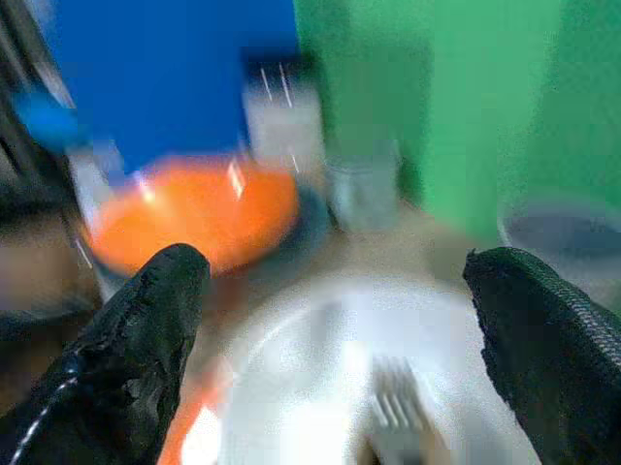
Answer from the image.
Q: What's the length of the vector from the surface at (393,389) to the surface at (533,384)? Reply in plain English.
A: It's about 16.5 centimeters.
Q: Tell me which of the surface at (434,106) and the surface at (393,389) is more distant from the lens. Reply in plain English.
A: The surface at (434,106) is deeper.
Q: So how far away from us is the surface at (424,139) in this picture? Reply in plain English.
A: 39.4 centimeters or so.
Q: What is the Euclidean distance between the surface at (434,106) and the surface at (336,404)? Reply in plain English.
A: My estimate is 28.0 centimeters.
Q: For this image, determine the depth of the surface at (288,313). Reply in plain English.
A: 22.3 centimeters or so.
Q: Which is the far one, the surface at (533,384) or the surface at (336,404)? Reply in plain English.
A: The more distant is the surface at (336,404).
Q: Estimate depth: the surface at (396,155). Reply in plain English.
A: Roughly 38.0 centimeters from the viewpoint.
